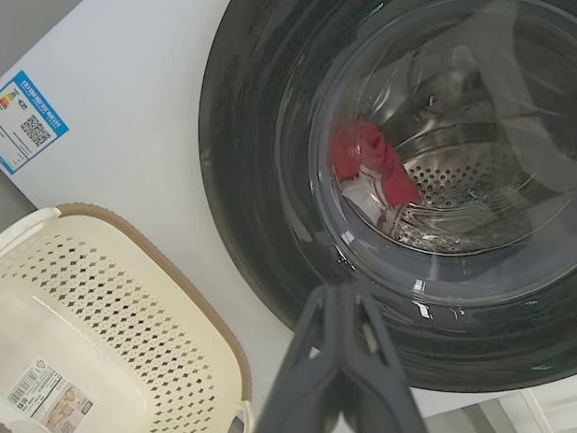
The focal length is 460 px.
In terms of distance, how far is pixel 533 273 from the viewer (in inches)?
17.28

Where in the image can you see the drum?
(465,180)

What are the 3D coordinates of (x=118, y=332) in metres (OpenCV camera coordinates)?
(-0.192, 0.133, 0.550)

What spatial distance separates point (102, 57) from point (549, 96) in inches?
15.82

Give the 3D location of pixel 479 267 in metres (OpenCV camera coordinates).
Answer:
(0.208, 0.056, 0.477)

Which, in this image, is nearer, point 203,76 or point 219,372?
point 203,76

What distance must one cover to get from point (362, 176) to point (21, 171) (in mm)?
369

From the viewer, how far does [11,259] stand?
1.500 feet

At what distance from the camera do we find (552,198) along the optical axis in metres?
0.42

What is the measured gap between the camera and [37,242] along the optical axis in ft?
1.51

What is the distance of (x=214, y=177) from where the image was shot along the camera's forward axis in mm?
420

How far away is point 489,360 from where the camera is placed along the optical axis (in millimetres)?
438

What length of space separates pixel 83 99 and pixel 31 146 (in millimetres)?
93

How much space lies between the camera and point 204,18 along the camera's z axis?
382 millimetres

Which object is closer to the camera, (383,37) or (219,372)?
(383,37)

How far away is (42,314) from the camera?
0.52 meters

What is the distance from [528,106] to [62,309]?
0.53m
